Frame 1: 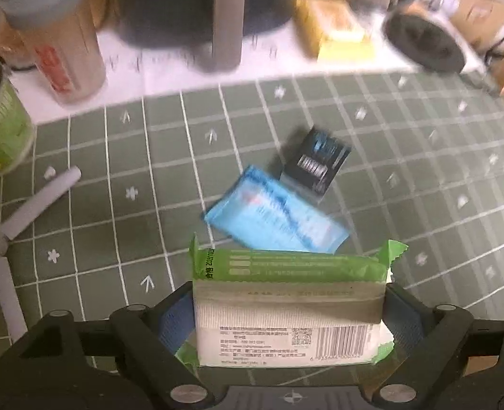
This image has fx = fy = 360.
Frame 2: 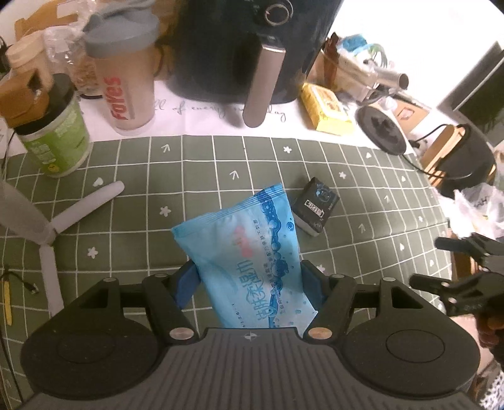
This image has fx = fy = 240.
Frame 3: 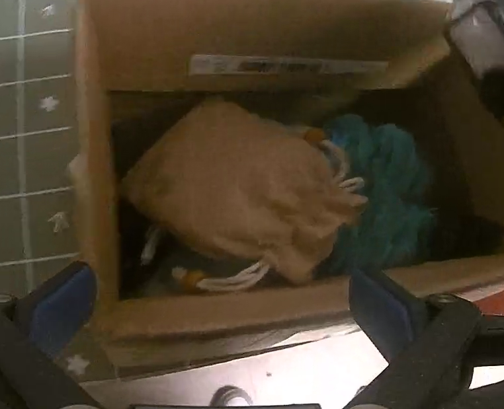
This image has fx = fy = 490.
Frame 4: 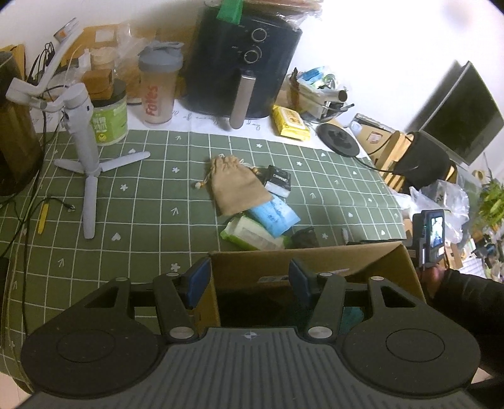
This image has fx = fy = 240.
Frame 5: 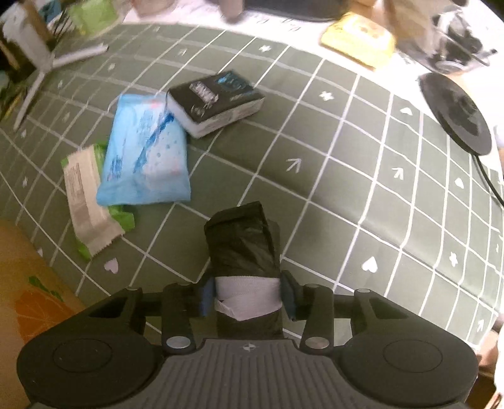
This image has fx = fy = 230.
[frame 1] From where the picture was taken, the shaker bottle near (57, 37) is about 11.1 inches away.
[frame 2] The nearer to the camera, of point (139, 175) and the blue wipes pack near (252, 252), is the blue wipes pack near (252, 252).
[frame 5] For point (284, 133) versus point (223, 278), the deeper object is point (284, 133).
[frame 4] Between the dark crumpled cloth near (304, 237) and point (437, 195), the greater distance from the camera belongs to point (437, 195).
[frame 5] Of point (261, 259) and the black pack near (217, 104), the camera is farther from the black pack near (217, 104).
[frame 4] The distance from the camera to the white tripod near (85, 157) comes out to 11.9 inches.
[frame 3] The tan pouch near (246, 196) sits 10.0 inches from the camera.
